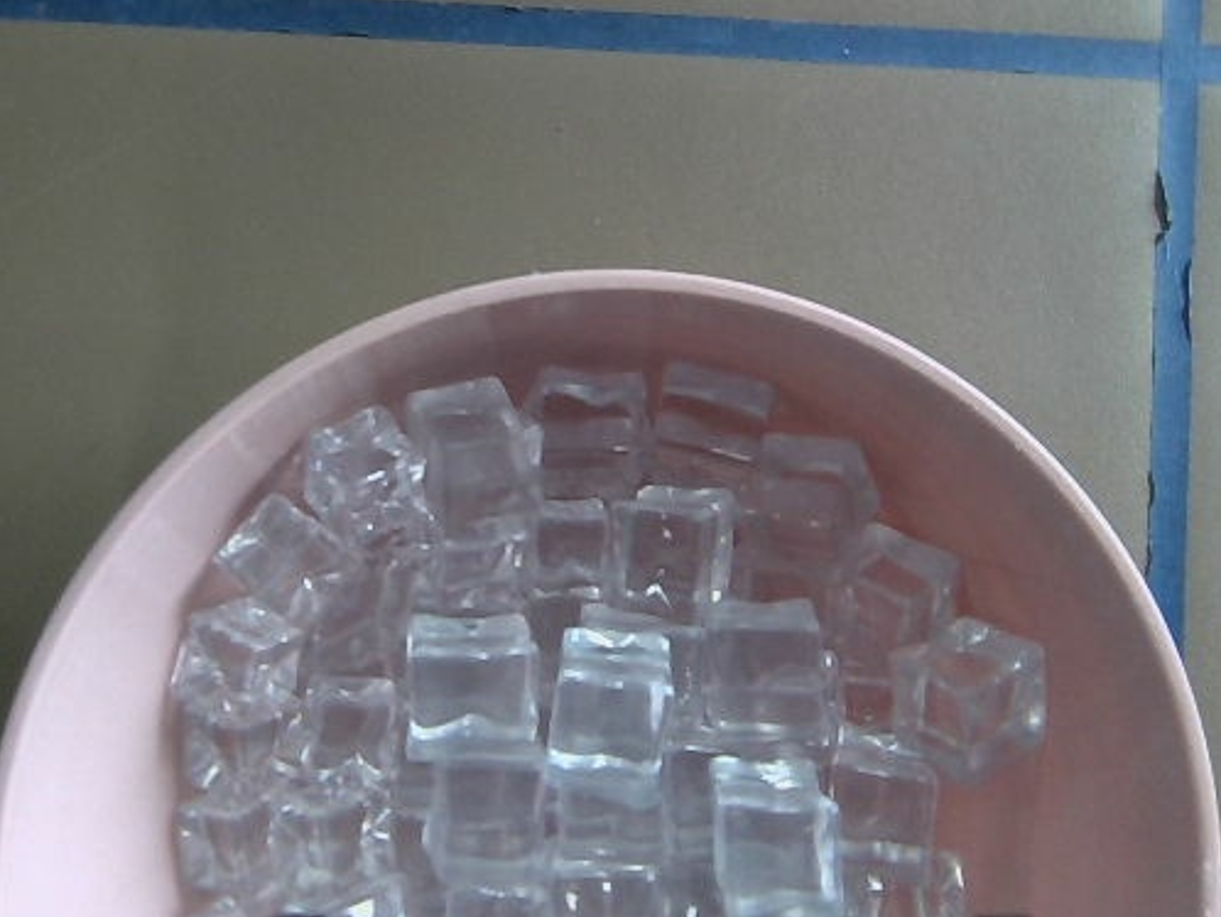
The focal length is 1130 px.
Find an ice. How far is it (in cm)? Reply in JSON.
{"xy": [967, 687], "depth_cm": 22.8}
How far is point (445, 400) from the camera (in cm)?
23.3
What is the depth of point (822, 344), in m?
0.197
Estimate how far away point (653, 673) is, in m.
0.227
